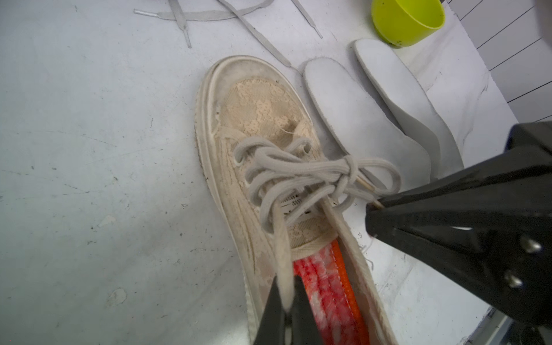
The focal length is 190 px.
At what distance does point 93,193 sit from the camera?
13.6cm

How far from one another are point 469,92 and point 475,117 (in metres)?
0.05

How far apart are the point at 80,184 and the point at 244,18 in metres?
0.21

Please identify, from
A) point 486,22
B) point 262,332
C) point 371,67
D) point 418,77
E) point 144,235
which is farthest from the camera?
point 486,22

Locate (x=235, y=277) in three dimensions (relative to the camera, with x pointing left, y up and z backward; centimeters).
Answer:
(3.0, -7.5, -14.9)

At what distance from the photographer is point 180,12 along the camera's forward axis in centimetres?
19.4

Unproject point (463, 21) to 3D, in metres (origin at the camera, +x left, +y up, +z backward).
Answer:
(-0.465, 0.350, -0.468)

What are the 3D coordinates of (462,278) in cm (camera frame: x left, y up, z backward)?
(-9.6, -5.1, -9.7)

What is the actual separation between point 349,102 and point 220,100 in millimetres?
145

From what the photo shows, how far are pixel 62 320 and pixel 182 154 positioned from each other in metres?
0.11

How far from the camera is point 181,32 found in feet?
0.62

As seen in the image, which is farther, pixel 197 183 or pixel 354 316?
pixel 197 183

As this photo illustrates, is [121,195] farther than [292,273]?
Yes

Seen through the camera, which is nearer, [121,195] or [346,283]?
[346,283]

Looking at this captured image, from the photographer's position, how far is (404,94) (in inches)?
9.63

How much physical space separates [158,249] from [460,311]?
12.08 inches

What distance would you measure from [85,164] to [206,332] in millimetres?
137

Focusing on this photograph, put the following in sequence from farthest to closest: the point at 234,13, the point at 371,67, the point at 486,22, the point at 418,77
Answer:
the point at 486,22 → the point at 418,77 → the point at 371,67 → the point at 234,13

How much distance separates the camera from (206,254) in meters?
0.15

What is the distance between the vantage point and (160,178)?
151 mm

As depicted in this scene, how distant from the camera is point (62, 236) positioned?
12.6 cm

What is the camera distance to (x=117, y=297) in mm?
126

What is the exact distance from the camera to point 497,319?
220 mm
